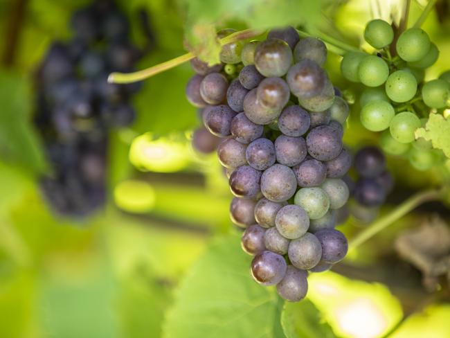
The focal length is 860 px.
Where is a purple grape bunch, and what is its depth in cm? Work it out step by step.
Location: (277, 154)
Opposite edges: (259, 41), (304, 295)
Size in pixels = √((304 − 259)² + (295 − 41)²) = 258 px
Real size ≈ 10.6 cm
Depth = focal length × real size ÷ size in pixels = 860 × 10.6 ÷ 258 = 35.3 cm
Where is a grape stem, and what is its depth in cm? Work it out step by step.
Location: (177, 59)
Opposite edges: (108, 82), (262, 30)
Size in pixels = √((262 − 108)² + (82 − 30)²) = 163 px
Real size ≈ 7.0 cm
Depth = focal length × real size ÷ size in pixels = 860 × 7.0 ÷ 163 = 36.9 cm
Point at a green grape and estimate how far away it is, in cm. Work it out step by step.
Location: (413, 44)
Opposite edges: (401, 57), (426, 32)
Size in pixels = √((426 − 401)² + (57 − 32)²) = 35 px
Real size ≈ 1.5 cm
Depth = focal length × real size ÷ size in pixels = 860 × 1.5 ÷ 35 = 36.9 cm
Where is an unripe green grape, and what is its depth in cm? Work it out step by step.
Location: (404, 127)
Opposite edges: (397, 140), (411, 113)
Size in pixels = √((411 − 397)² + (140 − 113)²) = 30 px
Real size ≈ 1.3 cm
Depth = focal length × real size ÷ size in pixels = 860 × 1.3 ÷ 30 = 37.3 cm
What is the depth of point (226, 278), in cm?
44.7
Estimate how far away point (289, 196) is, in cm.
35.2
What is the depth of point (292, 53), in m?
0.348
